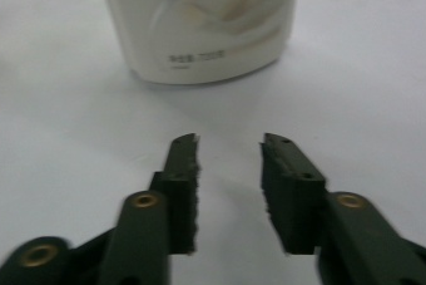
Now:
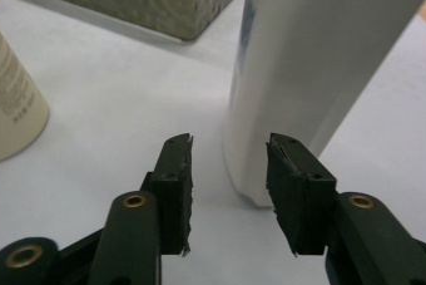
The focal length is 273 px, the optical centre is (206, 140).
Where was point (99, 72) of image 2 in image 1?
[48, 4]
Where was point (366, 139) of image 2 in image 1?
[376, 55]
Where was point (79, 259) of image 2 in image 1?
on the gripper
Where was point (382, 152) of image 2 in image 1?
[398, 68]
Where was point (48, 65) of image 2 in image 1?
out of view
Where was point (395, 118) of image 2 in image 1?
[416, 27]
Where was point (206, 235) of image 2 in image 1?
hidden
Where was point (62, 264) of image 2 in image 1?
on the gripper
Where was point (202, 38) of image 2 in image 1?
out of view
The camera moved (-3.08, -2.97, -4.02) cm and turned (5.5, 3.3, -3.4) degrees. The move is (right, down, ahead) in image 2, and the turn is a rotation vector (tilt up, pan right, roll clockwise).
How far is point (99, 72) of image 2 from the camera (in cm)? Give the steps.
In image 1: (48, 4)
Lens distortion: small
Without the rotation = (48, 4) rotated by (-5.5, -3.3, 3.4) degrees = (42, 22)
Parallax in x = 42 - 99 = -57 px
Pixels from centre = 42 - 206 = -164 px
Depth = (focal length × move right - pixels from centre × move ahead) / parallax = (273 × (-3.08) - (-164) × (-4.02)) / (-57) = (-840.84 - 659.28) / (-57) = -1500.12 / (-57) = 26.3 cm
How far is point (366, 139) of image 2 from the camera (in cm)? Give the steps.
In image 1: (376, 55)
Lens distortion: small
Without the rotation = (376, 55) rotated by (-5.5, -3.3, 3.4) degrees = (355, 94)
Parallax in y = 94 - 139 = -45 px
Pixels from centre = 94 - 140 = -46 px
Depth = (focal length × move down - pixels from centre × move ahead) / parallax = (273 × (-2.97) - (-46) × (-4.02)) / (-45) = (-810.81 - 184.92) / (-45) = -995.73 / (-45) = 22.1 cm
